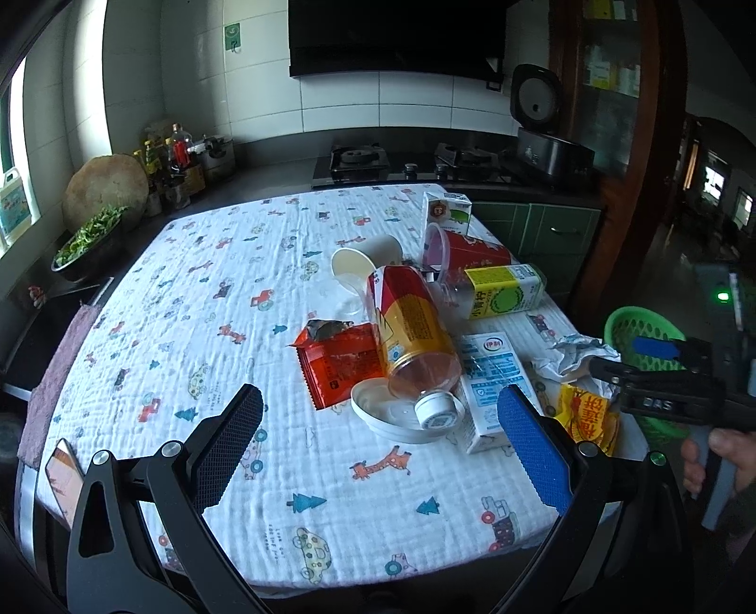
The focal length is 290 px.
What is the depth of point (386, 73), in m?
0.929
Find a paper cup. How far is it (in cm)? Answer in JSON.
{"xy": [353, 265], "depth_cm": 36.7}
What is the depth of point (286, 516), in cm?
18.1
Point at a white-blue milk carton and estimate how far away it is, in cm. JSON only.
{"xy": [492, 365], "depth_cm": 24.8}
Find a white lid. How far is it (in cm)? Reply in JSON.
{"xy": [387, 425], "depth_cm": 18.9}
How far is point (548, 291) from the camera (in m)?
1.130
